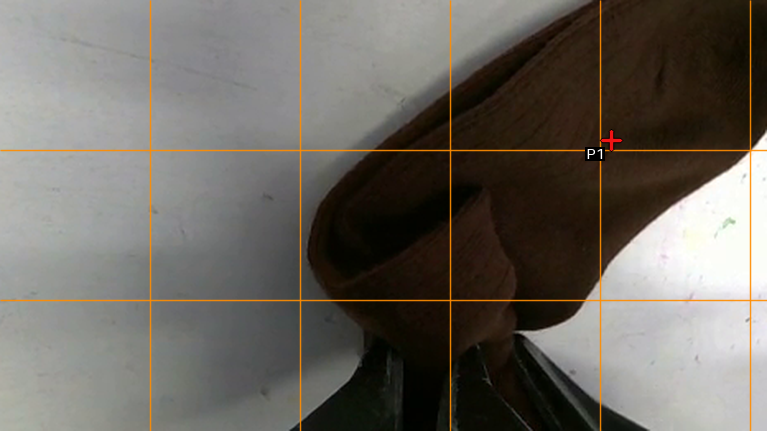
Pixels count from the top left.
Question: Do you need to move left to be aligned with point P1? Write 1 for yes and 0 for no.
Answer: 0

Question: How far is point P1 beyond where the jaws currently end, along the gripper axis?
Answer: 4.5 cm

